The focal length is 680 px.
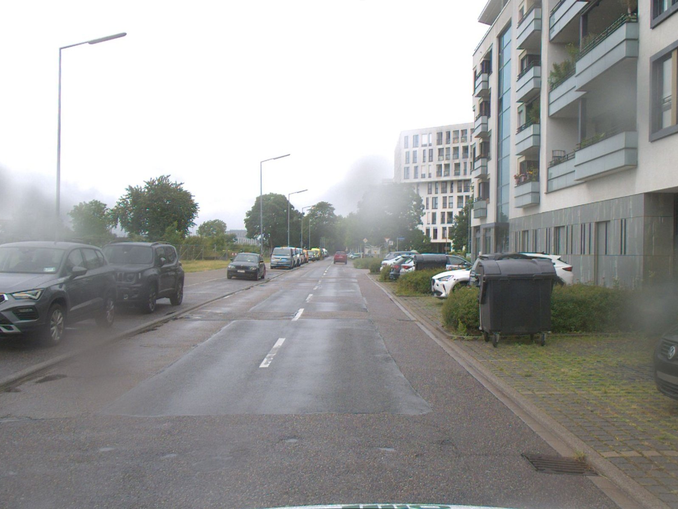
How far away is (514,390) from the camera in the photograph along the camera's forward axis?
838cm

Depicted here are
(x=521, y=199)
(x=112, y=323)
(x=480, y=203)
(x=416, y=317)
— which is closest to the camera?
(x=112, y=323)

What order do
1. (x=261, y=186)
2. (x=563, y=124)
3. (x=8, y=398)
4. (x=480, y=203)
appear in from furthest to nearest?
(x=261, y=186), (x=480, y=203), (x=563, y=124), (x=8, y=398)

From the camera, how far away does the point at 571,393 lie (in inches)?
319

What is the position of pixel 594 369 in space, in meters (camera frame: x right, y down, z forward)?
(3.74, 1.60, 9.90)

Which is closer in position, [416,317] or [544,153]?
[416,317]

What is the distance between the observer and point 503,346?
1247 cm

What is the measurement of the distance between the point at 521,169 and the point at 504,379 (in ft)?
102

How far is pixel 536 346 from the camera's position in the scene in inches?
484

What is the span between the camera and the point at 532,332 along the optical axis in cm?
1189

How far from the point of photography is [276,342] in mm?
12388

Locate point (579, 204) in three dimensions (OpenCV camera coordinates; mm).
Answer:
(10195, -2033, 28754)

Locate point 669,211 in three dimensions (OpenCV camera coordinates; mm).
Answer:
(11082, -1382, 22624)

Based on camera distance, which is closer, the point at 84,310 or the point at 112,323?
the point at 84,310

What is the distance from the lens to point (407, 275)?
2698cm

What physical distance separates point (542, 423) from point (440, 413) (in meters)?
1.01

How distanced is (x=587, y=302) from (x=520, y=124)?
2779 cm

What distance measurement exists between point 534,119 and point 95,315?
2771cm

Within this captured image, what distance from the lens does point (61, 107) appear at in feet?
82.0

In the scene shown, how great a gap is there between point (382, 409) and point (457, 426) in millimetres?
823

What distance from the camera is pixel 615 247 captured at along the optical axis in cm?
2500

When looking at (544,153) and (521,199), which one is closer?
(544,153)

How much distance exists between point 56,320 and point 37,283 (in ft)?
2.19
